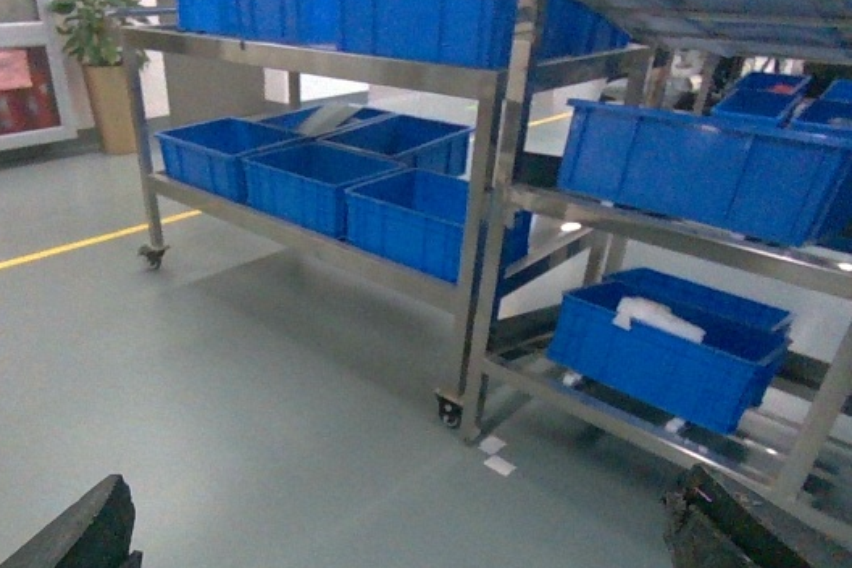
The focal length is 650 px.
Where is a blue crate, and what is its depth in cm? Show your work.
Location: (775, 184)
Edge pixels: (700, 221), (718, 118)
Span in the image = sqrt((718 - 700)^2 + (221 - 118)^2) = 105 px
True span ≈ 17.3 cm
Distance = focal length * true span / span in the image = 650 * 17.3 / 105 = 107.1 cm
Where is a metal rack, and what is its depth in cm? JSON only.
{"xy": [720, 5], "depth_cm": 112.8}
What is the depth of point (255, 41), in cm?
196.0
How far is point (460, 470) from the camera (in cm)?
159.4
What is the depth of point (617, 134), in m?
1.215
